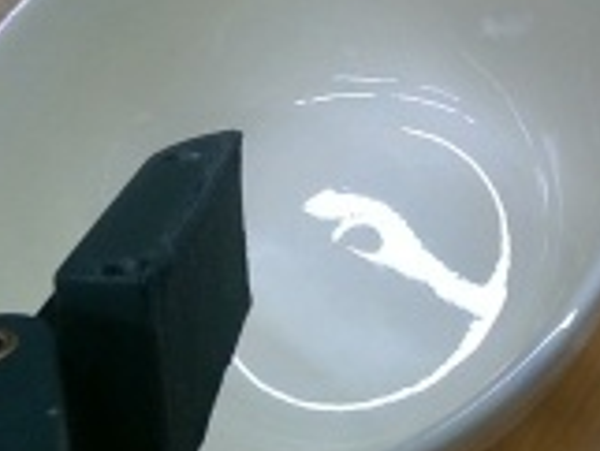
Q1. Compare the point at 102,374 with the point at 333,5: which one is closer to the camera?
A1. the point at 102,374

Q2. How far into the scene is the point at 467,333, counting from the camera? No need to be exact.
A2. approximately 6 inches

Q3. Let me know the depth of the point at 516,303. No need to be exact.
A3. approximately 6 inches

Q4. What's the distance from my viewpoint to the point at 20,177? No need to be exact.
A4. approximately 6 inches

